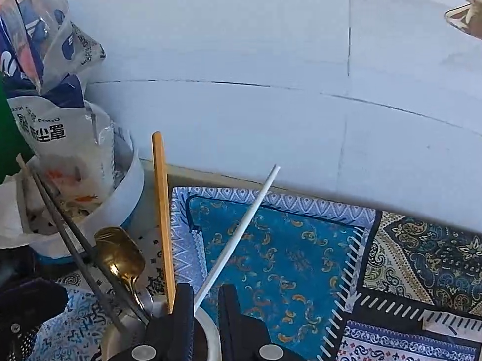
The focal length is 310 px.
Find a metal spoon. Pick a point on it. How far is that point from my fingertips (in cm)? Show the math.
Where the fingertips would meet: pixel (203, 302), depth ≈ 12.9 cm
Metal spoon: pixel (120, 254), depth ≈ 20.4 cm
Ahead = object depth - fingertip depth = 20.4 - 12.9 = 7.5 cm
Right of the fingertips ≈ -5.7 cm
Down from the fingertips ≈ -1.2 cm
Straight-line distance = sqrt(ahead^2 + right^2 + down^2) = sqrt(7.5^2 + (-5.7)^2 + (-1.2)^2) = 9.5 cm
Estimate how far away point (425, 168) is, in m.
0.215
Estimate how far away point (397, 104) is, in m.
0.191
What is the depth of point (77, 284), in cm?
30.9
